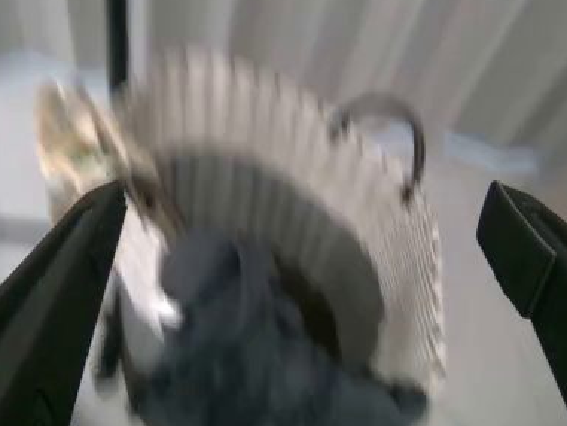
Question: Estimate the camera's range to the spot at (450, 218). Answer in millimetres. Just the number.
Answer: 1226

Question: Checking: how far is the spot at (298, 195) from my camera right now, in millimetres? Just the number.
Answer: 749

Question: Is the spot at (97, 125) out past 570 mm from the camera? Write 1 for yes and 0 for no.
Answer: 0

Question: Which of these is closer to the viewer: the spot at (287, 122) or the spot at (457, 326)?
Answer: spot at (287, 122)

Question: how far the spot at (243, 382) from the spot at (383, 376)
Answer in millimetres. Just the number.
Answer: 212

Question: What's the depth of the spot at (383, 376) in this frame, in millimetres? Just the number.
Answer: 536

